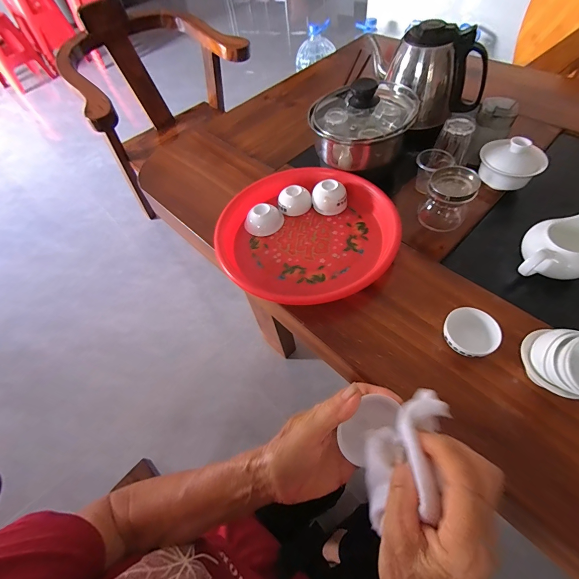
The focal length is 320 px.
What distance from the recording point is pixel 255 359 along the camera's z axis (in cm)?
114.4

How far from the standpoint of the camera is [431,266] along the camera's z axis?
1.396 ft

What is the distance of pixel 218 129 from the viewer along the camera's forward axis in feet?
2.203

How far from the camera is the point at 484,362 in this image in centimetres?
34.6

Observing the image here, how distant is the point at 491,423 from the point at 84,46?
1.644 meters

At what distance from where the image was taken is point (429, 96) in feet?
1.802

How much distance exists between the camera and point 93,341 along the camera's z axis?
3.999 feet

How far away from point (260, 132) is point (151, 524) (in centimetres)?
65.2

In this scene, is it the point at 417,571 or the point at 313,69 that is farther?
the point at 313,69

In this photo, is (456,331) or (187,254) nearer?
(456,331)

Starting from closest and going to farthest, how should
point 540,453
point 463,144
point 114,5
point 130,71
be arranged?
point 540,453
point 463,144
point 114,5
point 130,71

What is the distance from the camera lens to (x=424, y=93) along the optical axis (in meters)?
0.546

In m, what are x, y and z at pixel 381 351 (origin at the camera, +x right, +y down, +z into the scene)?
(0.106, 0.072, 0.364)

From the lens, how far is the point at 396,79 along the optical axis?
0.546m

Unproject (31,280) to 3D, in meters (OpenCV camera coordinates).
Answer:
(-1.295, -0.047, 1.585)

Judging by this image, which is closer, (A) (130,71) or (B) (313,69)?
(B) (313,69)

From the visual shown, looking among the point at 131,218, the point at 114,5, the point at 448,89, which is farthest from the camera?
the point at 131,218

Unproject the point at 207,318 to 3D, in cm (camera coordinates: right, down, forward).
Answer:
(-32.8, 11.6, 126.6)

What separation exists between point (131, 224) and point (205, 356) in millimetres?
919

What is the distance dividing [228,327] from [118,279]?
1.996 ft

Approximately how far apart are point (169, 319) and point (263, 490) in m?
1.096

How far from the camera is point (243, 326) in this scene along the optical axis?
4.003 ft

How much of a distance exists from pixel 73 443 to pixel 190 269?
29.44 inches
